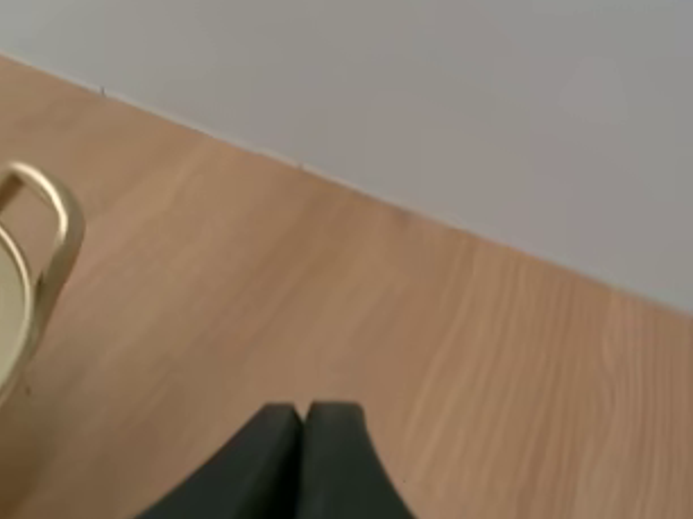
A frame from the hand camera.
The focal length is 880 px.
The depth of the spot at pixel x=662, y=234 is 48.5 centimetres.
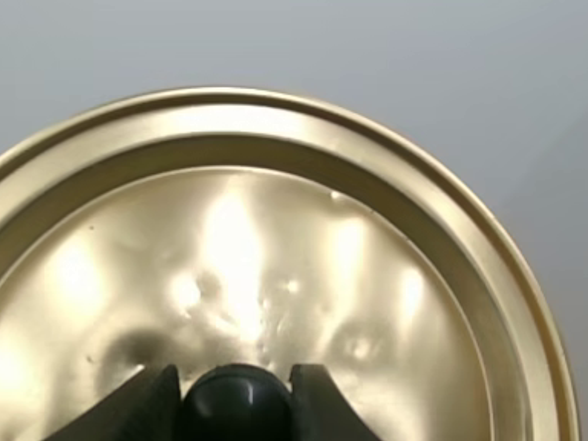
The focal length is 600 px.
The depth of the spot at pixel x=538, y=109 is 52.3 centimetres.
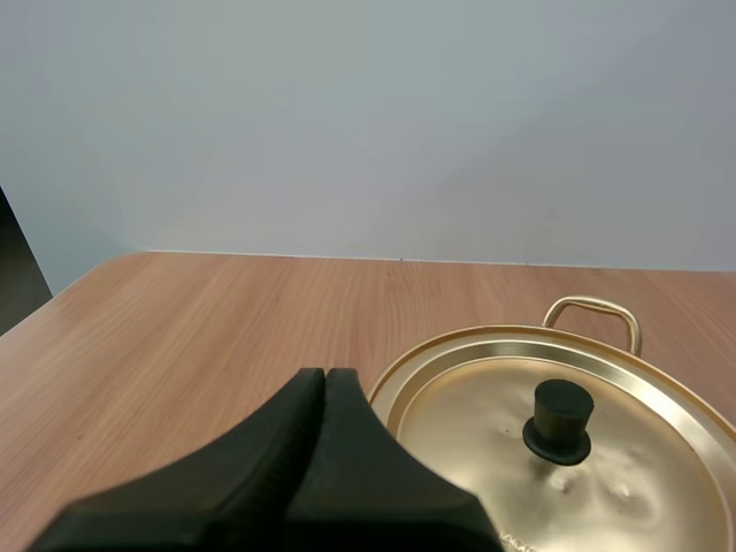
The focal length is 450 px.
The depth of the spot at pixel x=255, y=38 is 40.2 centimetres.
